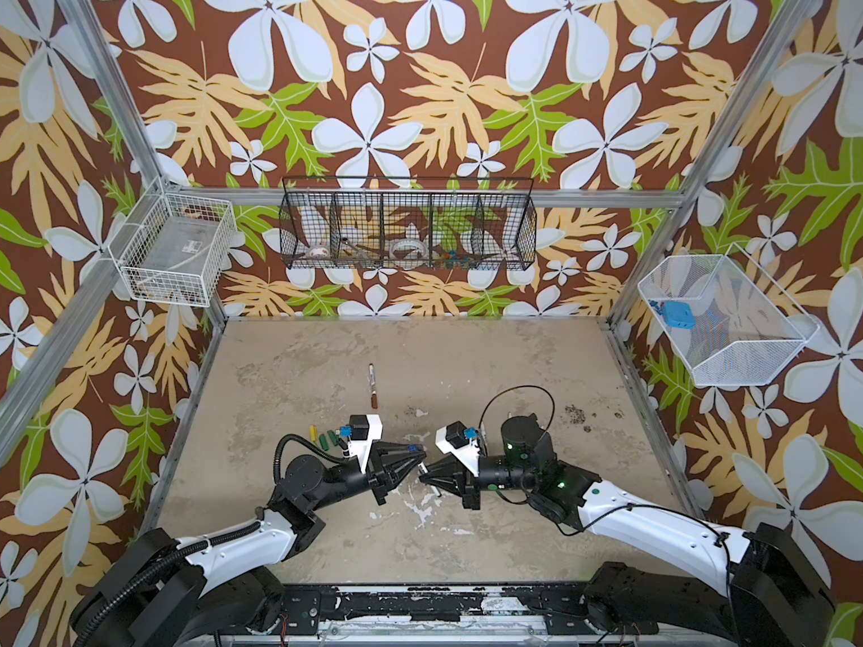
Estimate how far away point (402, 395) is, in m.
1.056
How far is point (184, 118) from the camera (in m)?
0.826
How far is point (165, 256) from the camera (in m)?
0.862
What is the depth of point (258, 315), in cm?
126.5
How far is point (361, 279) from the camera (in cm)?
115.7
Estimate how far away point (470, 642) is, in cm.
74.1
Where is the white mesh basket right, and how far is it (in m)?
(746, 331), 0.787 m
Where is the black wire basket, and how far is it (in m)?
(383, 222), 0.983 m
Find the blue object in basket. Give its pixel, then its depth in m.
(677, 314), 0.873 m
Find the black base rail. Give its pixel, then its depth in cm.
(505, 610), 76.5 cm
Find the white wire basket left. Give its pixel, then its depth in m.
(175, 250), 0.869 m
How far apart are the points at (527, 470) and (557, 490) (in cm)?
4.9
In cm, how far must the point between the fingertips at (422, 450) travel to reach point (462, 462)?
7.7
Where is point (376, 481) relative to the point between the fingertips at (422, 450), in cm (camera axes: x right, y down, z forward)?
-7.4, 3.3, -6.4
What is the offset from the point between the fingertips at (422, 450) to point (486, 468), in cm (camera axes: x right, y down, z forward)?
10.2, 2.3, -3.0
